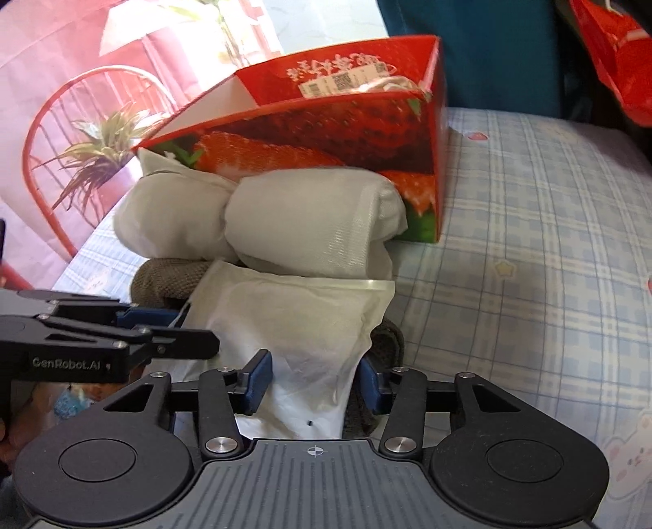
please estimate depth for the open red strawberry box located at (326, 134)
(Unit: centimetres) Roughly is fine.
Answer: Roughly 19 cm.
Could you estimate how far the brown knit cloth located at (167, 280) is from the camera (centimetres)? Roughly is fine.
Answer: Roughly 25 cm.
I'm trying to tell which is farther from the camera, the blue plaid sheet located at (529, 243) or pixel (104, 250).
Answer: Pixel (104, 250).
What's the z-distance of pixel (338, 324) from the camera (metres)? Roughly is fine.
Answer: Roughly 0.15 m.
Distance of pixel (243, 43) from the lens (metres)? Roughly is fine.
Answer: Roughly 0.71 m.
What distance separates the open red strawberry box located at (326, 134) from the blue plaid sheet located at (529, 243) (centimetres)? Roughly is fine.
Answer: Roughly 18 cm.
